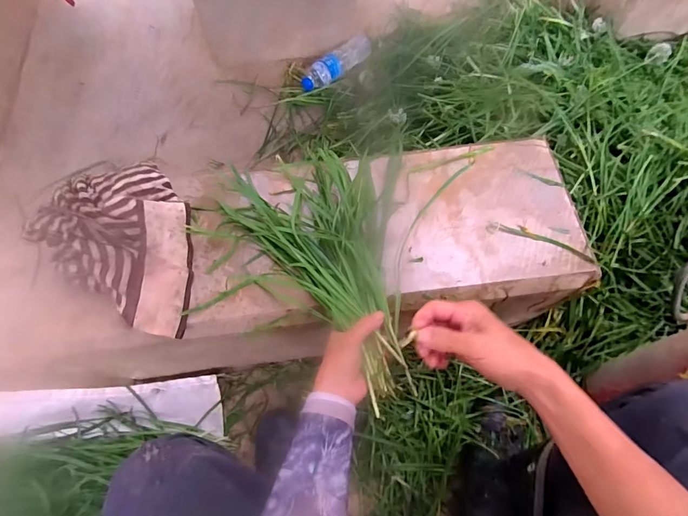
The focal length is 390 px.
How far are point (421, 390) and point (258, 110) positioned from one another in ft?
2.722

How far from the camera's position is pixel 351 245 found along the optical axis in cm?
53.5

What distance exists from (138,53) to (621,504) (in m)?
1.510

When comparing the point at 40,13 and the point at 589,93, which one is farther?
the point at 40,13

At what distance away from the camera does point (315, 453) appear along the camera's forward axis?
15.10 inches

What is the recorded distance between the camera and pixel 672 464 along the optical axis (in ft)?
1.105

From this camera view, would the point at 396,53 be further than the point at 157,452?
Yes

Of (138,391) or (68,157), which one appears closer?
(138,391)

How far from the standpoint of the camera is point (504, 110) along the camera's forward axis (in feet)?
2.794

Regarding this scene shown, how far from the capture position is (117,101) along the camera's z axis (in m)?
1.141

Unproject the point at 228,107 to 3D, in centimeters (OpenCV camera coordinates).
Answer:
(-32.0, -41.7, 109.2)

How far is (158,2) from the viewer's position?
130.9 cm

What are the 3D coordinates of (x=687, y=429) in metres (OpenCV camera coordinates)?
(0.298, 0.149, 0.342)

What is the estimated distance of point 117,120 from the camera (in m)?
1.105

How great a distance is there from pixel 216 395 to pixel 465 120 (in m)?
0.777

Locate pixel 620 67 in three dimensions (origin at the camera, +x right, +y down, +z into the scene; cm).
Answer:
(60.5, -41.7, 86.3)

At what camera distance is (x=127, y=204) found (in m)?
0.543

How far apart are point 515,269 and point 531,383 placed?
9.30 inches

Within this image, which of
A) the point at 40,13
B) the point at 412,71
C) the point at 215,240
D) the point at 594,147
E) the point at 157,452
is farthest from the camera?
the point at 40,13

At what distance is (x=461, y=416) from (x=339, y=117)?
75.8cm

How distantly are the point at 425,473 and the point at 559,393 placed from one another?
17.63 inches

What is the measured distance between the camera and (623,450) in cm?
31.6

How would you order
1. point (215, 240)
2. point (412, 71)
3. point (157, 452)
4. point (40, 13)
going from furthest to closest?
point (40, 13) > point (412, 71) > point (215, 240) > point (157, 452)
